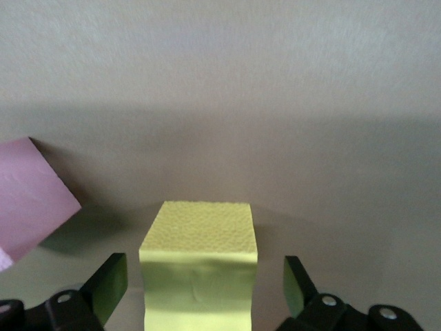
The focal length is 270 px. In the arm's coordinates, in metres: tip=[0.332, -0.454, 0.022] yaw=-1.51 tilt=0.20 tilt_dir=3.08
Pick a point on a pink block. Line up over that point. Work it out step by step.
Pink block: pixel (31, 200)
Going straight down, the gripper lands at: (205, 269)
Error right in the picture ~ -0.098 m
Error up in the picture ~ 0.048 m
Picture right, in the arm's axes = (cos(yaw), sin(yaw)) = (cos(-1.51), sin(-1.51)) = (0.061, -0.998)
Picture up, in the arm's axes = (-sin(yaw), cos(yaw)) = (0.998, 0.061)
Move = error right * picture right + error up * picture up = -0.098 * (0.061, -0.998) + 0.048 * (0.998, 0.061) = (0.042, 0.101) m
Goal = tip + move = (0.332, -0.454) + (0.042, 0.101) = (0.374, -0.353) m
Distance to move = sqrt(0.042**2 + 0.101**2) = 0.109 m
Lined up already (within 0.02 m)? 0.109 >= 0.02, so no
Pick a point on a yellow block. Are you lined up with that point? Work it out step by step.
Yellow block: pixel (199, 265)
Going straight down, the gripper lands at: (205, 269)
Error right in the picture ~ 0.000 m
Error up in the picture ~ 0.023 m
Picture right, in the arm's axes = (cos(yaw), sin(yaw)) = (cos(-1.51), sin(-1.51)) = (0.061, -0.998)
Picture up, in the arm's axes = (-sin(yaw), cos(yaw)) = (0.998, 0.061)
Move = error right * picture right + error up * picture up = 0.000 * (0.061, -0.998) + 0.023 * (0.998, 0.061) = (0.023, 0.001) m
Goal = tip + move = (0.332, -0.454) + (0.023, 0.001) = (0.355, -0.453) m
Distance to move = sqrt(0.023**2 + 0.001**2) = 0.023 m
Lined up (within 0.02 m)? 0.023 >= 0.02, so no
